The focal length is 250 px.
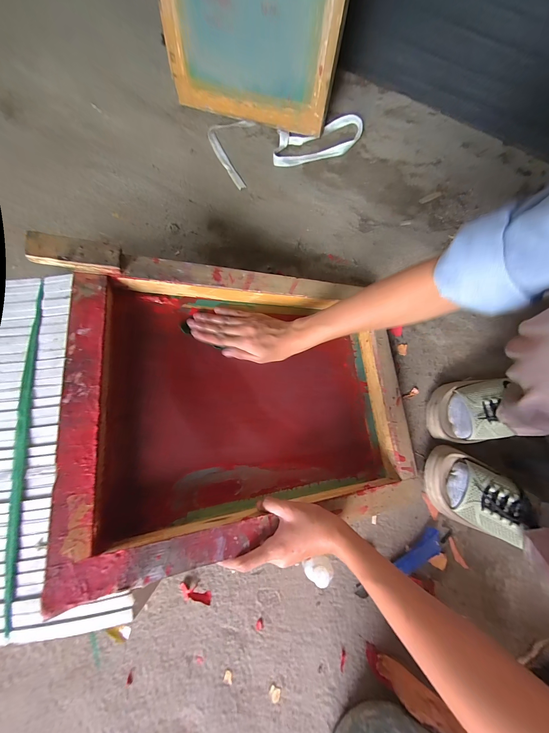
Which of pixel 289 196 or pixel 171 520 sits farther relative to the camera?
pixel 289 196

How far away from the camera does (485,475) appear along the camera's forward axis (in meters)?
0.384

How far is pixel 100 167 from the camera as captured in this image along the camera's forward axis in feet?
1.926

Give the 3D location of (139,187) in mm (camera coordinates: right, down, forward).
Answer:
(-309, -410, 573)

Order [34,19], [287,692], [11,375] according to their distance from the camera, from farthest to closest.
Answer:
[34,19] → [287,692] → [11,375]

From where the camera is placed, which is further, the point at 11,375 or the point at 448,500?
the point at 448,500

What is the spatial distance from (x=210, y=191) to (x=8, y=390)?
531 millimetres

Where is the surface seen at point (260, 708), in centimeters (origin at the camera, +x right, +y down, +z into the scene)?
(-2.0, 48.1, 35.2)

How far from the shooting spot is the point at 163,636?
37.1cm

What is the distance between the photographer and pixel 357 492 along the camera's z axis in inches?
14.15

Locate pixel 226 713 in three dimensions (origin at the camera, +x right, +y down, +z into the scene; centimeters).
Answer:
(-6.7, 48.6, 35.1)

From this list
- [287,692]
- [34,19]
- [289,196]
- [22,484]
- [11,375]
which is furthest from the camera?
[34,19]

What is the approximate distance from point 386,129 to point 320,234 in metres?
0.362

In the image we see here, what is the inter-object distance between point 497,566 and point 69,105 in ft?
4.524

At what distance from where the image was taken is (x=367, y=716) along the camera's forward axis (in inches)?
13.06

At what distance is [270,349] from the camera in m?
0.372

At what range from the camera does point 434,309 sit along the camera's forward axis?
29.3 centimetres

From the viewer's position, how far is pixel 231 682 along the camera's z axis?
0.359 meters

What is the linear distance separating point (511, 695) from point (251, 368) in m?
0.356

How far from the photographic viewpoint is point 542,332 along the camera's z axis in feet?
0.641

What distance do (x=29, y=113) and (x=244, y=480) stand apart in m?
1.029

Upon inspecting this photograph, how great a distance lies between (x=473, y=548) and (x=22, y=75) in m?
1.502

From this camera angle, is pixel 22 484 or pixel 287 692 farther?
pixel 287 692
